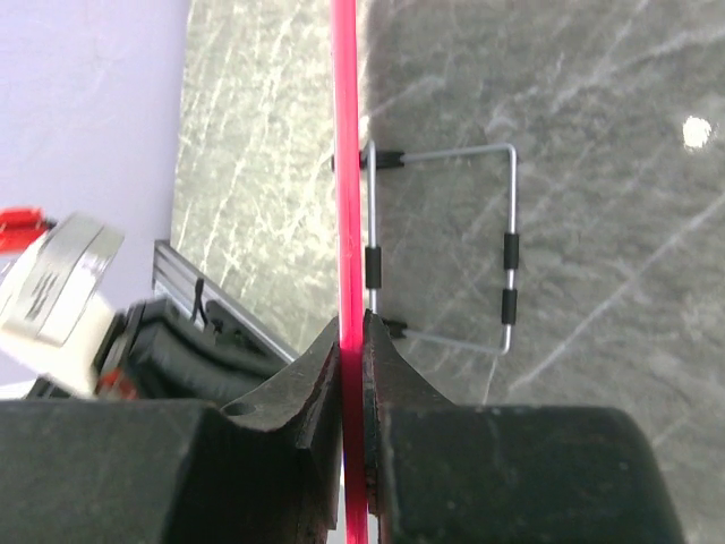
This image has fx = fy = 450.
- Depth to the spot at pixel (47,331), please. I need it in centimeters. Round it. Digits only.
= 17
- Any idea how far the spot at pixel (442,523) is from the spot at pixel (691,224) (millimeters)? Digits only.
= 283
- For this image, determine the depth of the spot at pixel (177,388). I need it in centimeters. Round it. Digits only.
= 21
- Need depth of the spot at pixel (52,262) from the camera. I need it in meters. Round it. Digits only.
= 0.17
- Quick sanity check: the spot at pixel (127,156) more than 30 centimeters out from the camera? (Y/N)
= Y
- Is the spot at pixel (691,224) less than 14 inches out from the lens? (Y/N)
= Y
